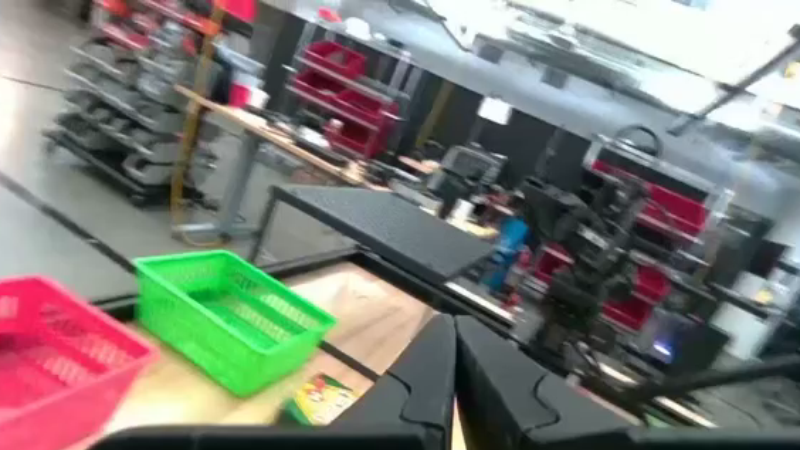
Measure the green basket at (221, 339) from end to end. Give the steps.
Physical span ≈ 16.5 cm
Opposite edges: (139, 259), (299, 366)
Apparent span = √((299 − 139)² + (366 − 259)²) = 192 px
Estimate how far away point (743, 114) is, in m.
3.862
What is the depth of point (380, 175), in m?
2.825
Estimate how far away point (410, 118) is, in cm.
461.7
